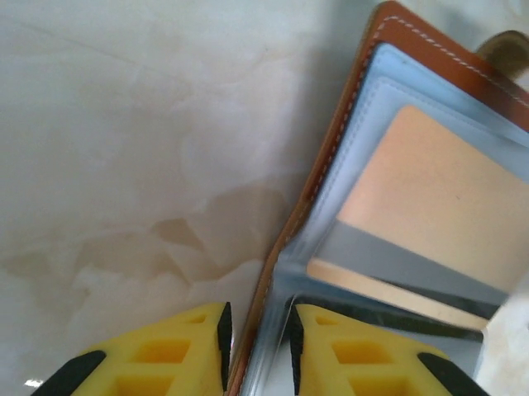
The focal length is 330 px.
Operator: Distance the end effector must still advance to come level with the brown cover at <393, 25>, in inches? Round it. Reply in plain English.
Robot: For the fingertips to be even with the brown cover at <393, 25>, the arm must advance 1 inch.
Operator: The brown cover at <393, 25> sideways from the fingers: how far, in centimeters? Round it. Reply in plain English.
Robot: Compared with the fingertips, the brown cover at <393, 25> sits off to the side by 4 centimeters right.
